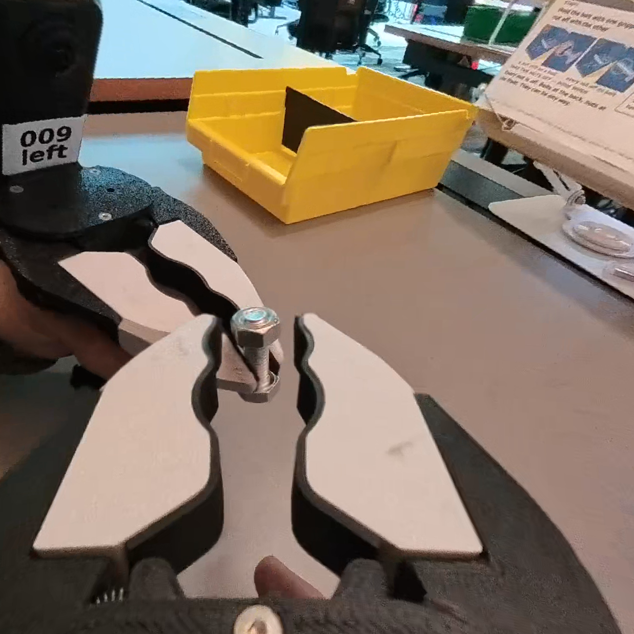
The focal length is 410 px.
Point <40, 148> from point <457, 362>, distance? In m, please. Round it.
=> 0.30 meters.
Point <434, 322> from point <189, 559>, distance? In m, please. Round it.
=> 0.33 meters.
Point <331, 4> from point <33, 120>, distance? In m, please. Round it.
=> 3.58 meters.
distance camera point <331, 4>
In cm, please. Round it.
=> 308 centimeters.
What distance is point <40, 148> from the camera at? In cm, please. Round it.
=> 18 centimeters.
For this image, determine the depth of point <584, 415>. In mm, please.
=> 321 millimeters.
